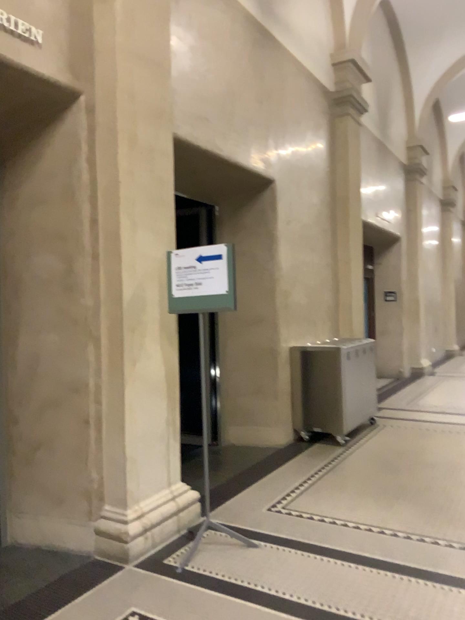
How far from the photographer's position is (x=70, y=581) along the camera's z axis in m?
2.72

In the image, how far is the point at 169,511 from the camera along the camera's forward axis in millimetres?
3219

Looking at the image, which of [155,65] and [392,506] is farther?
[392,506]

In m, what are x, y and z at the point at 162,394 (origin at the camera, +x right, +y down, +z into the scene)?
(-0.46, 0.56, 3.34)

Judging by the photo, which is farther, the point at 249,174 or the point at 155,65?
the point at 249,174

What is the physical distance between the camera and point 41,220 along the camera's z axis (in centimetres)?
313

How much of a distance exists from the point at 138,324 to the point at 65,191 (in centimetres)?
91

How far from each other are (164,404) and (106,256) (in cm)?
103

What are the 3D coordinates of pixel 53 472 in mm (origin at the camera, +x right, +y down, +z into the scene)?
(-1095, 997, 3127)

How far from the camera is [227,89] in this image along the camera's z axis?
14.7 feet

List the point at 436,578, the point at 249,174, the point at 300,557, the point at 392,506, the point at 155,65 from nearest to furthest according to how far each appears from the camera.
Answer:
the point at 436,578, the point at 300,557, the point at 155,65, the point at 392,506, the point at 249,174

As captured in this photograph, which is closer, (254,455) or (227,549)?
(227,549)

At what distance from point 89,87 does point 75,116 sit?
0.64 feet

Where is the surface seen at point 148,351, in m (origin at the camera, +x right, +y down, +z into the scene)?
(-0.54, 0.27, 3.24)

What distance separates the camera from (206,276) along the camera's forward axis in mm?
3078

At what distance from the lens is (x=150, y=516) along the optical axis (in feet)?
10.2

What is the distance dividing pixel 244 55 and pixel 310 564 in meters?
4.25

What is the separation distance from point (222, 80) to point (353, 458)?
358 centimetres

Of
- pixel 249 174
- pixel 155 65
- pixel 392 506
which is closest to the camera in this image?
pixel 155 65

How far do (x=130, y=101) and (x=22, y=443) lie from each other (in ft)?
7.23

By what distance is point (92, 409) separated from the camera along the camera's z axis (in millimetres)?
3072

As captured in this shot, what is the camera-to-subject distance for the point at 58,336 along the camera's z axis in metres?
3.10

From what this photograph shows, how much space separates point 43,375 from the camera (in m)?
3.13
